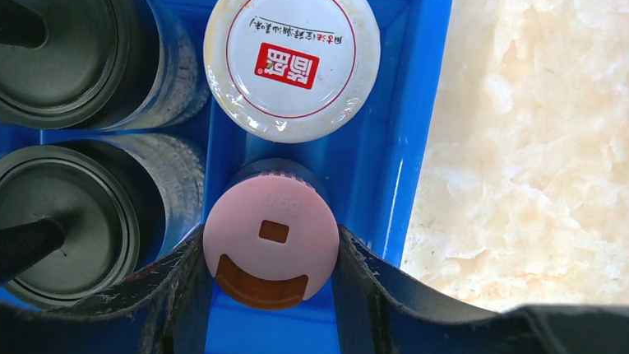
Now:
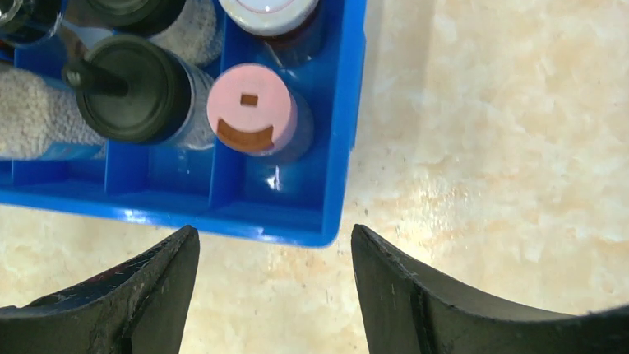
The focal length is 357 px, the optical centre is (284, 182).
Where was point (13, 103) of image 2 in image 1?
out of view
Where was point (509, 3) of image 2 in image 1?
[581, 68]
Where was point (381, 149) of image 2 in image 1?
hidden
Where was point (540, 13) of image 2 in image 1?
[618, 84]
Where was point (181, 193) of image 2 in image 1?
hidden
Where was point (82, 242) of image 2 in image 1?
hidden
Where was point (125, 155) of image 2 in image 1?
hidden
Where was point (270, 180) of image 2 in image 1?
hidden
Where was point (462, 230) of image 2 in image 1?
hidden
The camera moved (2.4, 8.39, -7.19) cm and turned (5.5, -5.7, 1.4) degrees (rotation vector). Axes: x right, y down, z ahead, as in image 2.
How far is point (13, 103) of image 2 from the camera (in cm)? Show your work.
Match in image 1: out of view, so can't triangulate
Depth ≈ 19.8 cm
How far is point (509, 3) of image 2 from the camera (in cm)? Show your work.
Match in image 1: (581, 68)
Lens distortion: small
Corrected for the turn = (581, 68) rotated by (-5.5, 5.7, -1.4) degrees = (634, 88)
Disparity in x = 634 - 509 = 125 px
Pixels from centre = 634 - 284 = 350 px
Depth = (focal length × move right - pixels from centre × move ahead) / disparity = (357 × 2.4 - 350 × (-7.19)) / 125 = (856.8 - (-2516.5)) / 125 = 3373.3 / 125 = 27.0 cm
